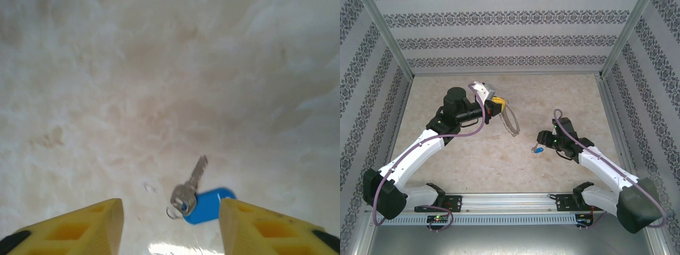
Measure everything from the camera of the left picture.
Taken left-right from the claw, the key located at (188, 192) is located 1.6cm right.
